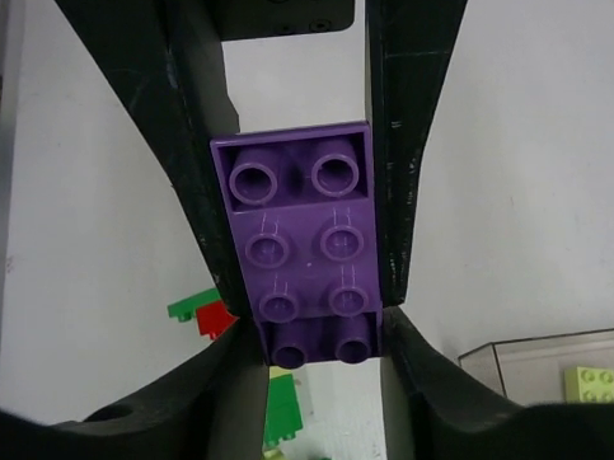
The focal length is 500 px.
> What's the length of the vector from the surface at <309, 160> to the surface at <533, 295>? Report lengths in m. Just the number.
0.372
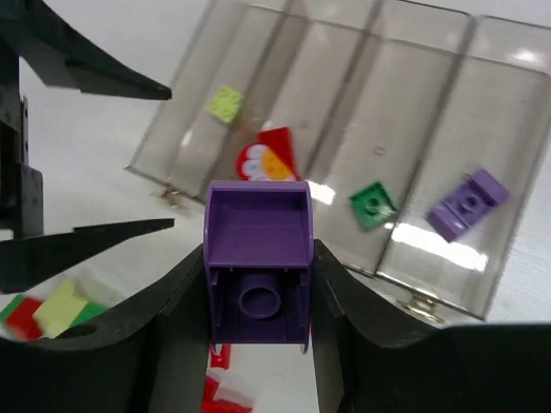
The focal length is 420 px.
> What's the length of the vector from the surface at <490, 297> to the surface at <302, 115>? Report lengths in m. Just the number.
0.234
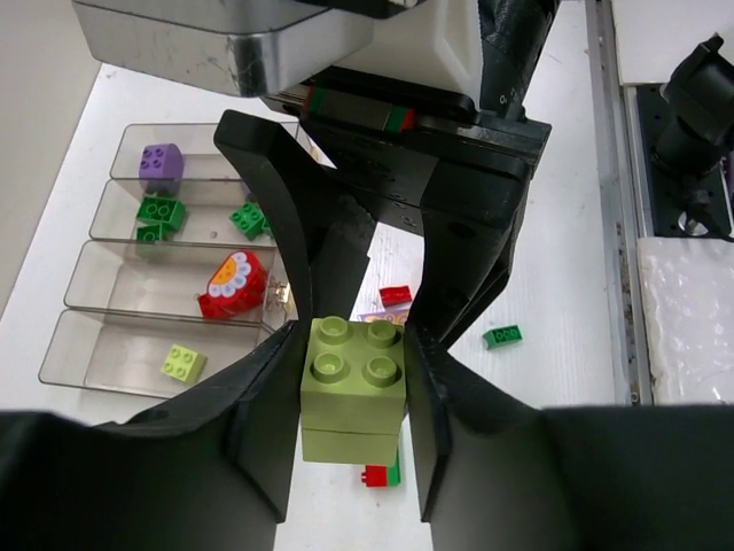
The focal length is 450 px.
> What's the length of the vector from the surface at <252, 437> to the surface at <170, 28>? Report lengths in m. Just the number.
0.071
